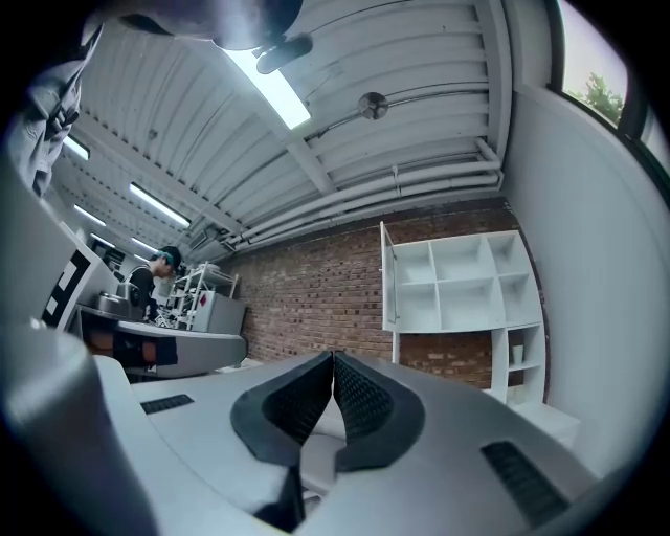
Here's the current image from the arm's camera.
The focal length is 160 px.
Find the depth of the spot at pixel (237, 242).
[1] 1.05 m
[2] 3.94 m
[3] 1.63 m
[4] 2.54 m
4
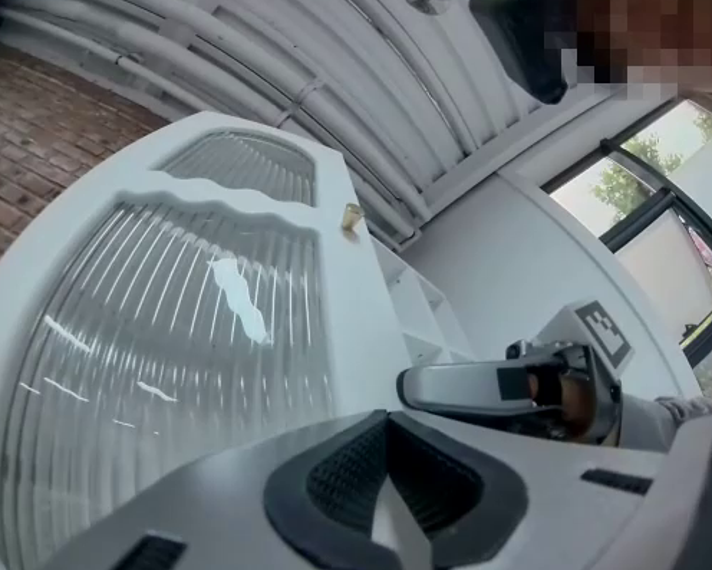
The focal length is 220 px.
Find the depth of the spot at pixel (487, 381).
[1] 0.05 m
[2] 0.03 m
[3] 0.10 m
3
